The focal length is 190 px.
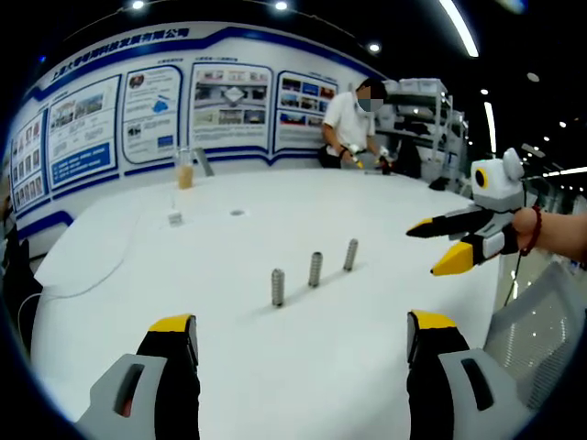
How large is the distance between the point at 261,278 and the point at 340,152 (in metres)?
1.38

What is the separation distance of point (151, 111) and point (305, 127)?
6.307ft

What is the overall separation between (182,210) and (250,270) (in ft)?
1.21

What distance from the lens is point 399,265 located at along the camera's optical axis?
341 mm

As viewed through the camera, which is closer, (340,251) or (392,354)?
(392,354)

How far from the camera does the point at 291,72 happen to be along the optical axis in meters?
1.90

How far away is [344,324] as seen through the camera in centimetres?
21.9

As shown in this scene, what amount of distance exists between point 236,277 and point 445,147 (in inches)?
117.10

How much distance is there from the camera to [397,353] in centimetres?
17.2

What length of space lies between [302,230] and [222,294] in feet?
0.82

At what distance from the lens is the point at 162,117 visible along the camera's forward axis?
1412 mm

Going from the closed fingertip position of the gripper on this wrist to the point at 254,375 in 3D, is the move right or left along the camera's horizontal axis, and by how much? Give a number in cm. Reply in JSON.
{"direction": "left", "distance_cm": 4.8}

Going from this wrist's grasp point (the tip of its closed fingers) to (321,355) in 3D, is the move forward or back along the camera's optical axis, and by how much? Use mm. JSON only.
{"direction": "forward", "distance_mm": 63}

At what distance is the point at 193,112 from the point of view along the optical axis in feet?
5.18

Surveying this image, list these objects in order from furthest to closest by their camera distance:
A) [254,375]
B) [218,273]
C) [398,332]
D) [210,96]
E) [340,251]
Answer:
[210,96] → [340,251] → [218,273] → [398,332] → [254,375]

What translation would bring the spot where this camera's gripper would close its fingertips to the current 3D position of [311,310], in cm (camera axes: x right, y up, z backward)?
(1.4, -5.5, -12.6)

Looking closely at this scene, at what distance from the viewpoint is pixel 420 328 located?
7.6cm

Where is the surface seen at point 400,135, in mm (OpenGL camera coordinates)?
(1339, 1180, -2112)

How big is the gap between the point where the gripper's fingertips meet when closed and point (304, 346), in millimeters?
108

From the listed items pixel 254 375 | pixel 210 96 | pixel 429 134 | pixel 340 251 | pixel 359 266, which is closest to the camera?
pixel 254 375

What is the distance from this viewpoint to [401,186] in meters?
1.11

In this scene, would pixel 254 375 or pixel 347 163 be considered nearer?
pixel 254 375

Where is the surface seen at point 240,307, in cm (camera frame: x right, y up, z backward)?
(-7.7, -11.0, -23.5)

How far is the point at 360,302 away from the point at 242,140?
86.68 inches

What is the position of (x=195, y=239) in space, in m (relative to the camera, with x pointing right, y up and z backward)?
(-0.222, -0.032, -0.379)

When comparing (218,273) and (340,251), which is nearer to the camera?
(218,273)

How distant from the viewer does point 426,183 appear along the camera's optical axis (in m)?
1.41
